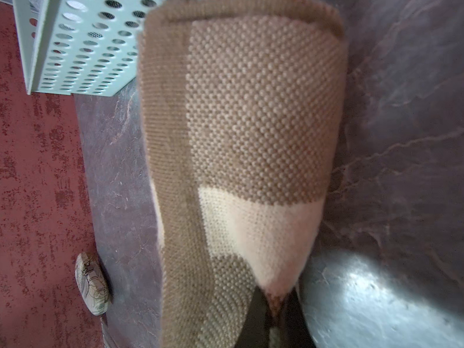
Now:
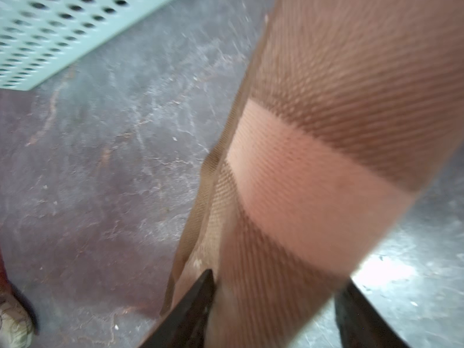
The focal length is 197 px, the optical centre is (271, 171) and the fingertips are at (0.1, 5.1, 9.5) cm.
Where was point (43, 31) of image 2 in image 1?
[114, 42]
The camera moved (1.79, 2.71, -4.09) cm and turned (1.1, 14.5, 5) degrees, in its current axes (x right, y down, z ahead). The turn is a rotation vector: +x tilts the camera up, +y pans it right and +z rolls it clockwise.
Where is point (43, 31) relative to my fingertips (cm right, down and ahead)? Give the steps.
Match in image 1: (114, 42)
Lens distortion: small
Corrected for the turn = (114, 42) rotated by (-1.1, -14.5, -5) degrees = (-3, 29)
Shift in x = -3 - 43 = -46 px
Pixels from centre = -3 - 271 = -274 px
Depth = (focal length * move right - pixels from centre * move ahead) / shift = (197 * 1.79 - (-274) * (-4.09)) / (-46) = (352.63 - 1120.66) / (-46) = -768.03 / (-46) = 16.7 cm
Right of the camera ≈ -19.3 cm
Down from the camera ≈ -11.1 cm
Offset = (right, down, depth) - fingertips = (-19.3, -11.1, 16.7) - (0.1, 5.1, 9.5) = (-19.4, -16.2, 7.2) cm
Between the fingers? no
